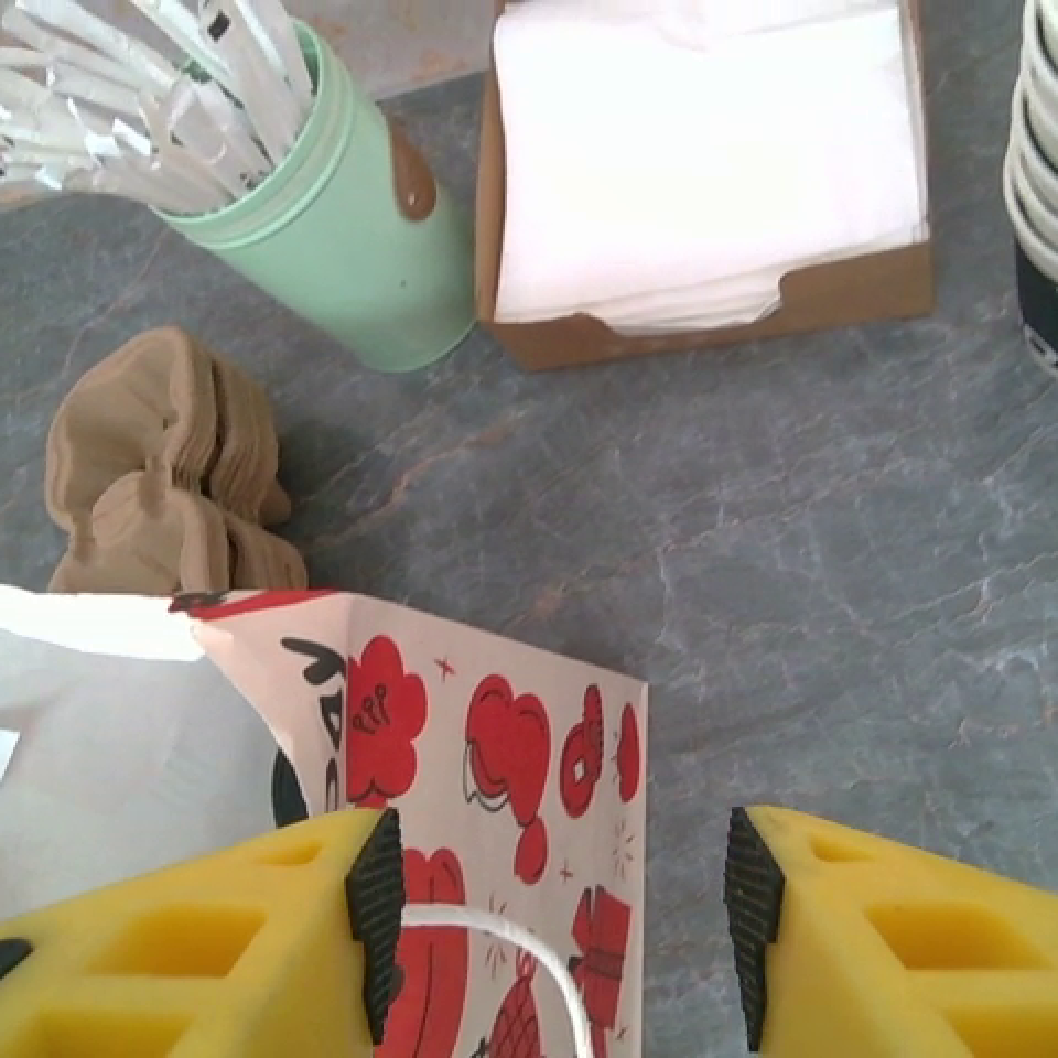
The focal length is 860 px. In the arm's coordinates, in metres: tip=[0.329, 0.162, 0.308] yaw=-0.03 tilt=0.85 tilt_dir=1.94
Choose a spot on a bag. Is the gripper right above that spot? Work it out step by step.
Bag: pixel (488, 752)
Going straight down, the gripper lands at: (857, 812)
Error right in the image ≈ -0.088 m
Error up in the image ≈ 0.018 m
Image right, in the arm's axes = (cos(yaw), sin(yaw)) = (cos(-0.03), sin(-0.03)) = (1.000, -0.030)
Image up, in the arm's axes = (-sin(yaw), cos(yaw)) = (0.030, 1.000)
Move = error right × image right + error up × image up = -0.088 × (1.000, -0.030) + 0.018 × (0.030, 1.000) = (-0.087, 0.021) m
Target = tip + move = (0.329, 0.162) + (-0.087, 0.021) = (0.242, 0.183) m
Distance to move = √((-0.087)² + 0.021²) = 0.089 m
Lined up (within 0.02 m)? 0.089 ≥ 0.02, so no
